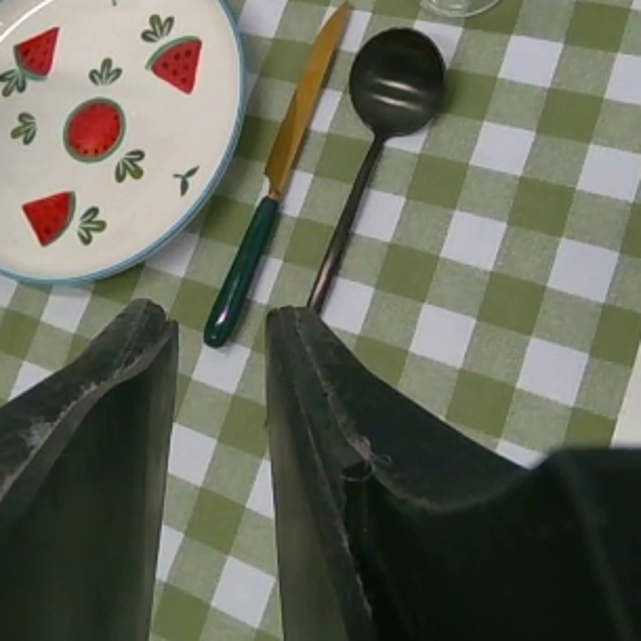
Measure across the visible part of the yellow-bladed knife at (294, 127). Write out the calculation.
True size ≈ 19.4 cm
Edges: (214, 344), (340, 5)
Size in the image = √((340 - 214)² + (344 - 5)²) = 362 px
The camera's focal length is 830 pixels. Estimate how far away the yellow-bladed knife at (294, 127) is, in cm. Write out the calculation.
Distance = focal length · true size / size in the image = 830 · 19.4 / 362 = 44.5 cm
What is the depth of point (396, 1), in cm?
44.1
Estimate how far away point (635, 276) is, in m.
0.363
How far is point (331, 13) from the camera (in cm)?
45.3
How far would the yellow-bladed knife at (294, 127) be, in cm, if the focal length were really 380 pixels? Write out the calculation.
Distance = focal length · true size / size in the image = 380 · 19.4 / 362 = 20.4 cm
